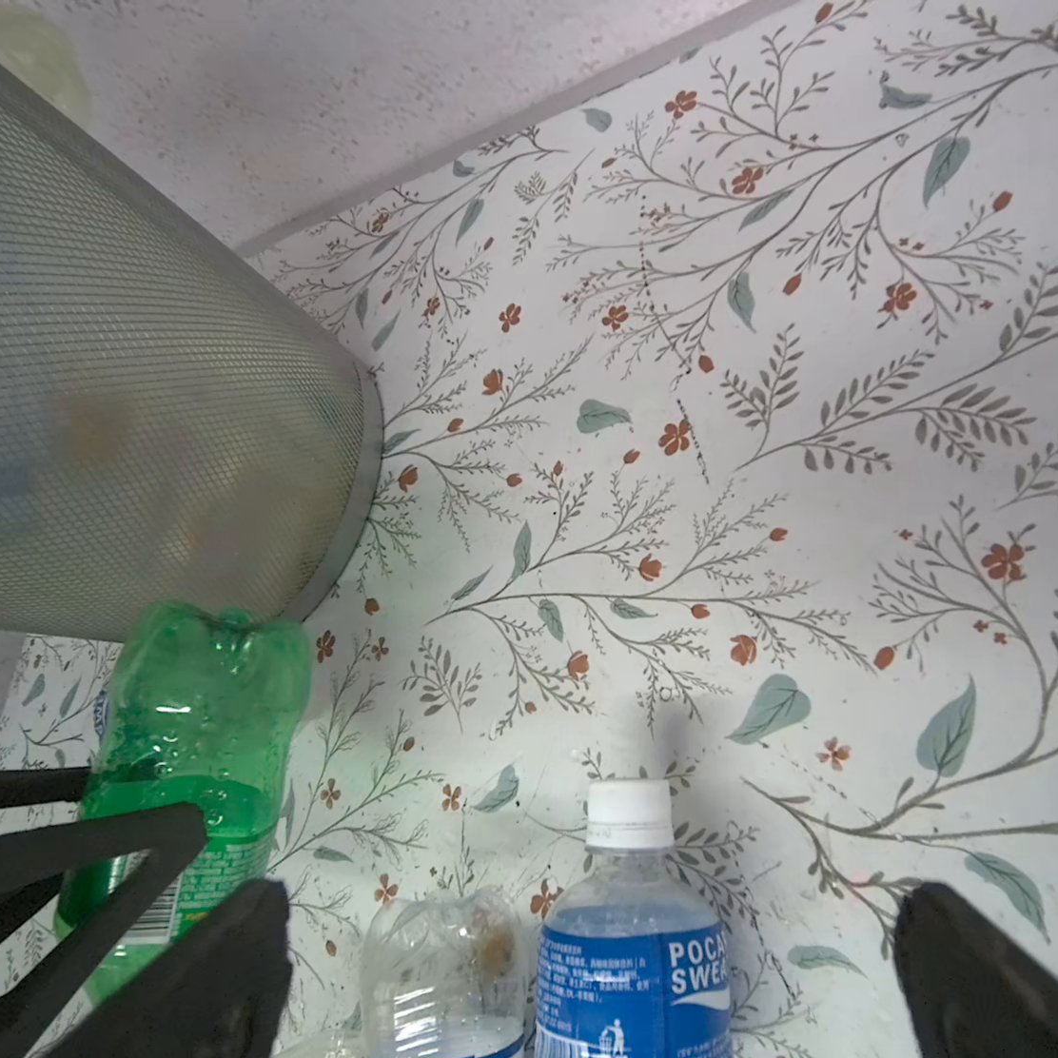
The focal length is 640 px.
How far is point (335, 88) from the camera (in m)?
0.472
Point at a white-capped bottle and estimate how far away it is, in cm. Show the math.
Location: (633, 1001)
Endpoints: (538, 960), (729, 960)
Apparent size = 729 - 538 = 191 px
Actual size ≈ 6.1 cm
Depth = focal length × actual size / apparent size = 640 × 6.1 / 191 = 20.4 cm
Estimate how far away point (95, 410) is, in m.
0.271
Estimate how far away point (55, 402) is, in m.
0.258
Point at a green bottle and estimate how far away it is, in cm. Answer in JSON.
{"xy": [207, 683], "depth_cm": 22.6}
